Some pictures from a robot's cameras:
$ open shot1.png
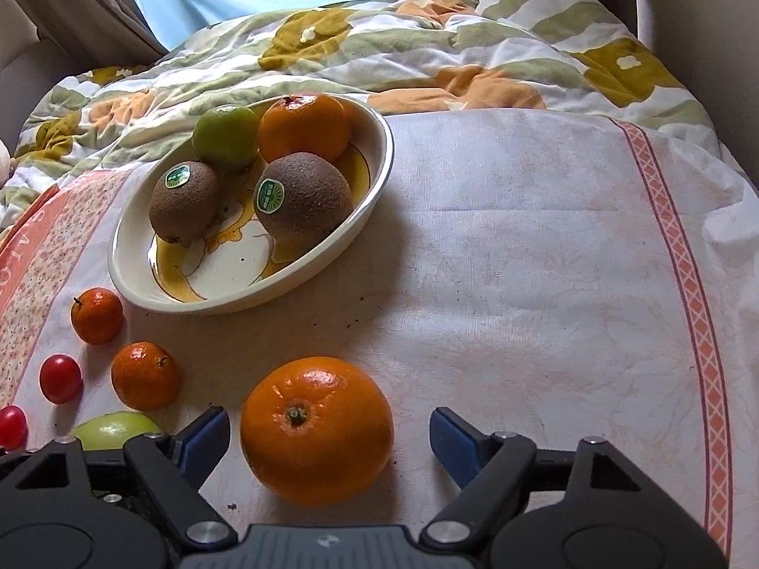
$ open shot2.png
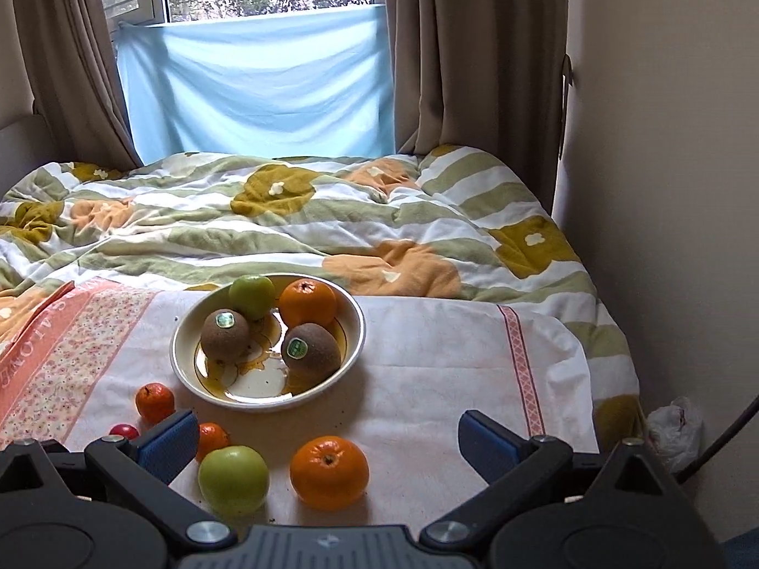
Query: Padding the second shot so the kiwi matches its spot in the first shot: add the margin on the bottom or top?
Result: Bottom
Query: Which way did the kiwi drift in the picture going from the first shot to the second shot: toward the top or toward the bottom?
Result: Toward the bottom
